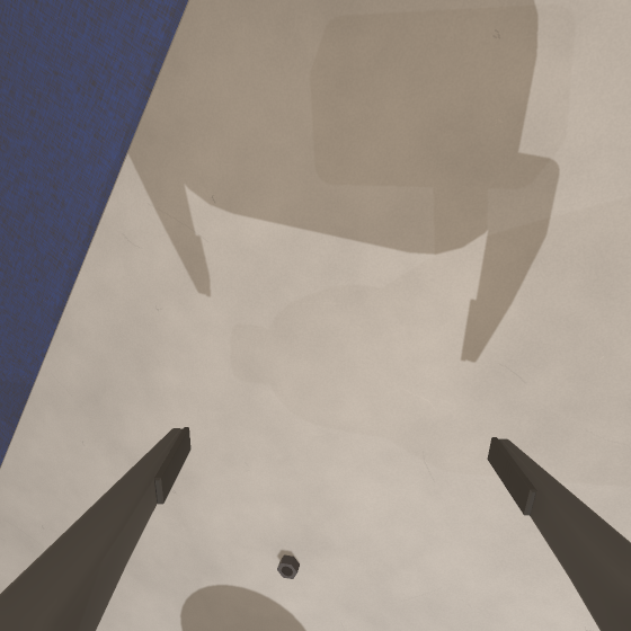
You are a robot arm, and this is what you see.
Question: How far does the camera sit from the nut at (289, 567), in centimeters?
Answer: Approx. 19.6 cm

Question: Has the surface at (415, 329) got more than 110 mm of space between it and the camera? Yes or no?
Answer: Yes

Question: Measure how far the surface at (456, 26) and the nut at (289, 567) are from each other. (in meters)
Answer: Approx. 0.244 m

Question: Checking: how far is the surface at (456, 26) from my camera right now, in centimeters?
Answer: Approx. 11.6 cm

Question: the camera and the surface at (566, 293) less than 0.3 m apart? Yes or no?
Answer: Yes

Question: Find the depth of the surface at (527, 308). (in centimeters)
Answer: Approx. 13.4 cm

